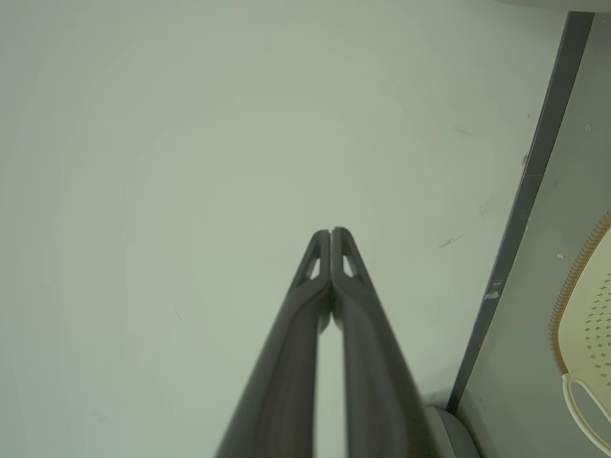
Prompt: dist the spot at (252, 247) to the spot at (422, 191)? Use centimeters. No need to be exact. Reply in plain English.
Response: Just about 35 centimetres.

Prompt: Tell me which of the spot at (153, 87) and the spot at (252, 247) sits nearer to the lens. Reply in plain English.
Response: I'd say the spot at (153, 87).

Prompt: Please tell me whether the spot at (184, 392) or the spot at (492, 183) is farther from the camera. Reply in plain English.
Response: The spot at (184, 392), by depth.

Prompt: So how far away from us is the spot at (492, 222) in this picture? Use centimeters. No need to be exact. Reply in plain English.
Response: 66 centimetres.

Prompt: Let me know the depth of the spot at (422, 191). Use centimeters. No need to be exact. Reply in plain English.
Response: 60 centimetres.

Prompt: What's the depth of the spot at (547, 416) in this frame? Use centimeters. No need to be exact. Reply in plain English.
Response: Around 65 centimetres.

